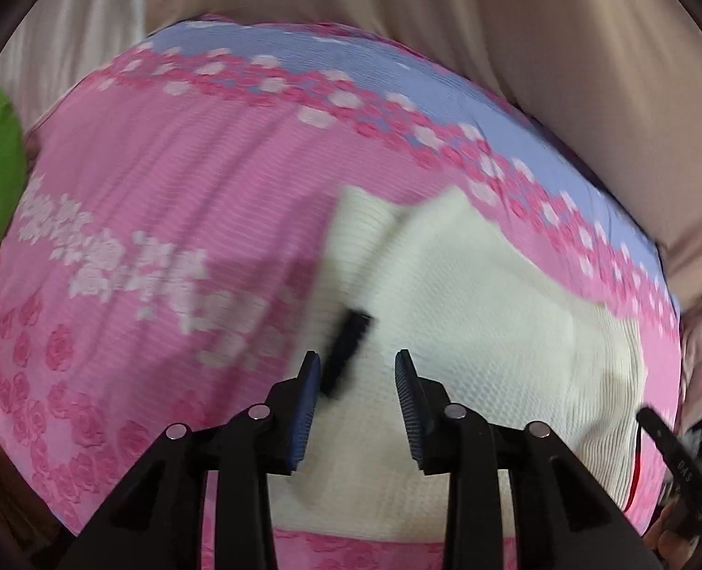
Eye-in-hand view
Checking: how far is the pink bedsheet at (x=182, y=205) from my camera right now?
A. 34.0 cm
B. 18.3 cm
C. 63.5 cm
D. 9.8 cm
B
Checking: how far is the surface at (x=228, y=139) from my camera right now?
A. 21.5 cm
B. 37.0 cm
A
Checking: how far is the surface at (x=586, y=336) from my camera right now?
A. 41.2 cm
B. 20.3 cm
B
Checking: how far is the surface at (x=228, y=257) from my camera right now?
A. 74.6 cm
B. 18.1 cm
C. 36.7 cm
B
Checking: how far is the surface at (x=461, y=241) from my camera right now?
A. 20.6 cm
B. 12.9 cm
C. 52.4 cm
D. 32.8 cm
A
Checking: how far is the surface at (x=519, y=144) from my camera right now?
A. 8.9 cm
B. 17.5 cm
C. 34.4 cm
C
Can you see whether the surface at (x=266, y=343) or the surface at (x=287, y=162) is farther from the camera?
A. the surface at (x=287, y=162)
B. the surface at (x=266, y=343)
A
